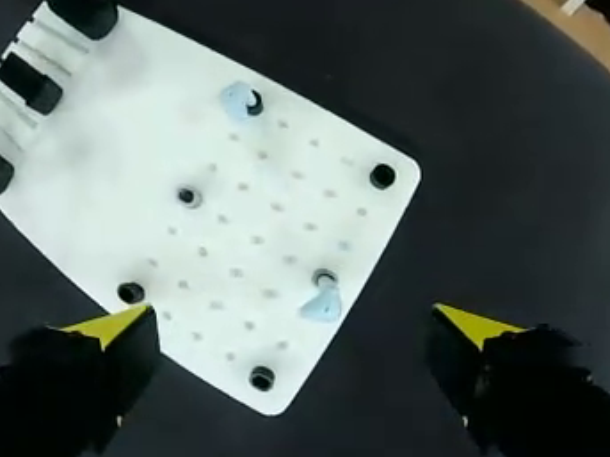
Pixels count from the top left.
Find the distance between the earbud at pixel (322, 301) and the camera. (Unit: centimeters) Answer in JSON.

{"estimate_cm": 17.1}

Depth reading at the spot at (431, 402), in centimeters? Answer in JSON.

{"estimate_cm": 19.0}

Estimate depth: the spot at (27, 320). (Unit: centimeters) Answer in JSON.

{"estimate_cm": 18.5}

Q: distance between the spot at (431, 402) and the earbud at pixel (322, 301), in centimeters? Answer in JSON.

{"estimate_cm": 9.4}

Please report the distance between the lens and the spot at (486, 308). (Unit: centimeters) Answer in JSON.

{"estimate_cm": 19.6}

